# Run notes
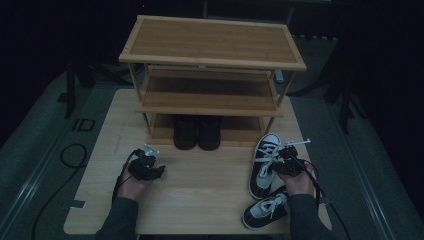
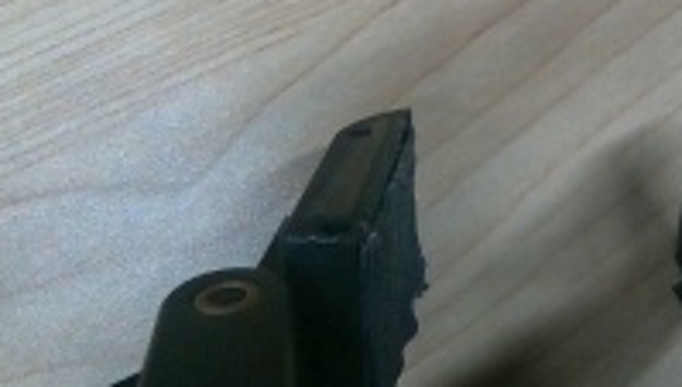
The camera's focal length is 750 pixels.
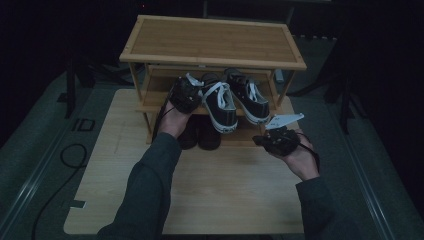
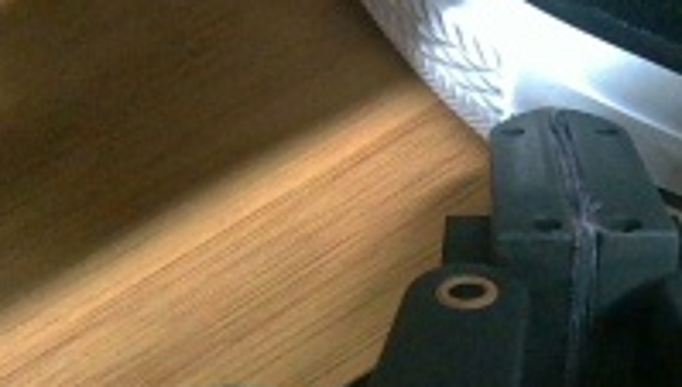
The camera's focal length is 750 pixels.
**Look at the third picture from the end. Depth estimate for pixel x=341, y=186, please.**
8.2 cm.

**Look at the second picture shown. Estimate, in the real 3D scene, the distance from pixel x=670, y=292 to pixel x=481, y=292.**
2.7 cm.

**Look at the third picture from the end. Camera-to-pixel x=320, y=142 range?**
11.8 cm.

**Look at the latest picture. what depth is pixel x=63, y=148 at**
15.6 cm.

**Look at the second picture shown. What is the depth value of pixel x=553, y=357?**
10.3 cm.

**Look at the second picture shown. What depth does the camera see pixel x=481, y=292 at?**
10.7 cm.

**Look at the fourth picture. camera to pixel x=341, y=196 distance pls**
13.2 cm.

